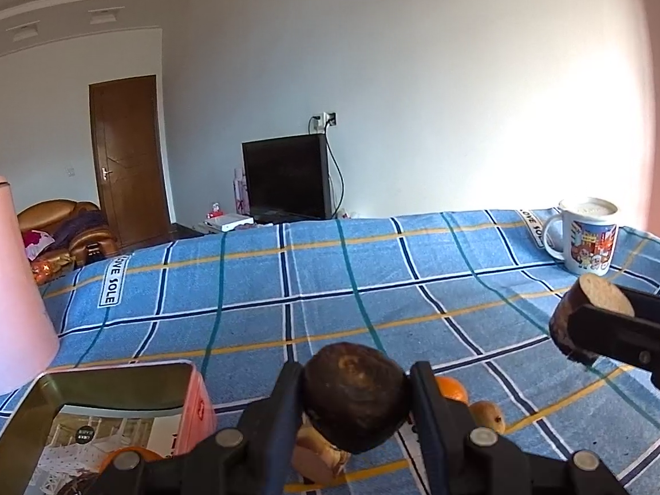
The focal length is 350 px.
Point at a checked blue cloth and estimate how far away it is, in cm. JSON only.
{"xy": [463, 292], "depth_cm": 39.1}
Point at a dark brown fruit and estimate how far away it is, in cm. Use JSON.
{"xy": [355, 391], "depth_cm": 10.5}
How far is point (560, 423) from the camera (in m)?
0.197
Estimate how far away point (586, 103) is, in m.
0.862
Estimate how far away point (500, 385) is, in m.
0.242
